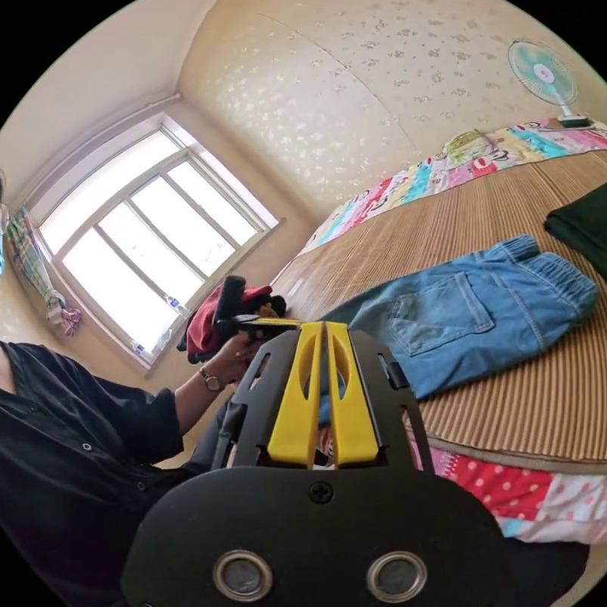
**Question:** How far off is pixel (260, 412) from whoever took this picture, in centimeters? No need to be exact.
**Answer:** 7 centimeters

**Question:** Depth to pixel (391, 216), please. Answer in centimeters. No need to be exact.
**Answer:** 74 centimeters

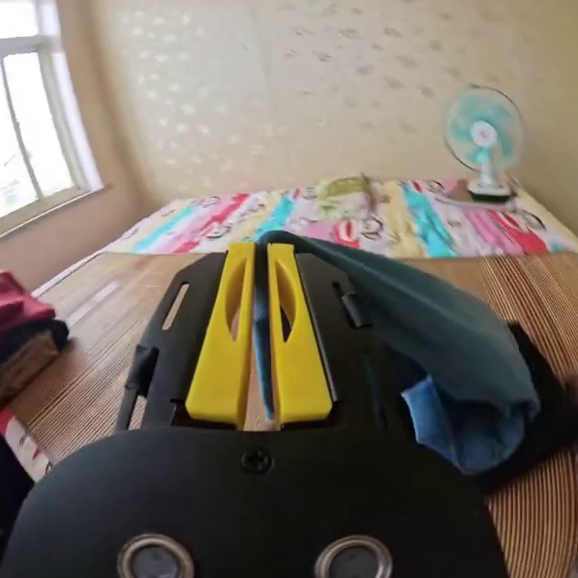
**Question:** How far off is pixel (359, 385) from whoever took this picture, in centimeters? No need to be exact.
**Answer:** 7 centimeters

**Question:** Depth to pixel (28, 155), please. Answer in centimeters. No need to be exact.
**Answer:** 109 centimeters

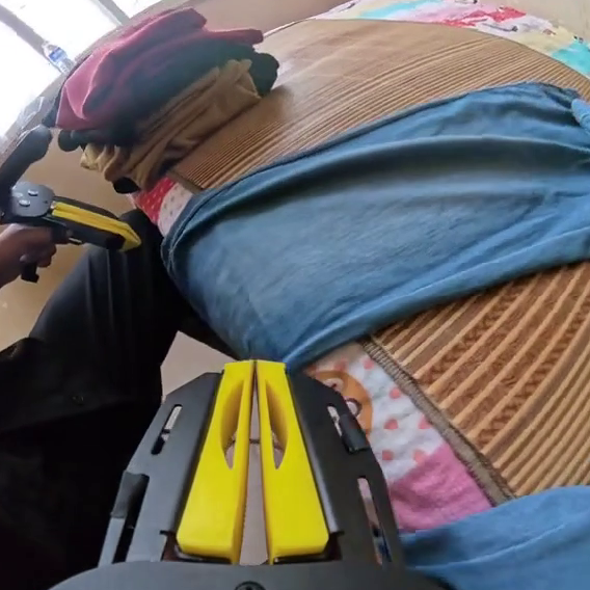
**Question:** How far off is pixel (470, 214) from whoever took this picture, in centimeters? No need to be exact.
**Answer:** 22 centimeters

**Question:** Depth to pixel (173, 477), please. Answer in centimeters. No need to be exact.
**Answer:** 6 centimeters

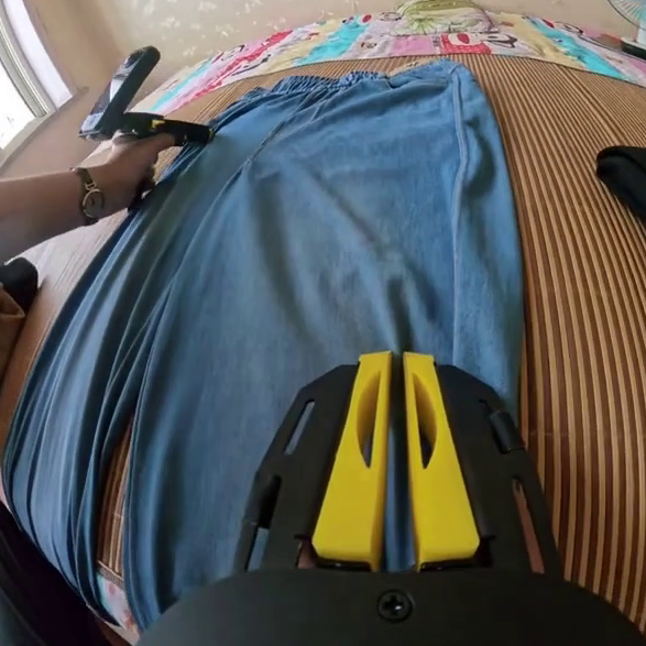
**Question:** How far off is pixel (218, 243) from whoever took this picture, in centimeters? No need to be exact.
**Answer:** 25 centimeters

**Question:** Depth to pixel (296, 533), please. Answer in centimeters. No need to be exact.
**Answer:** 6 centimeters

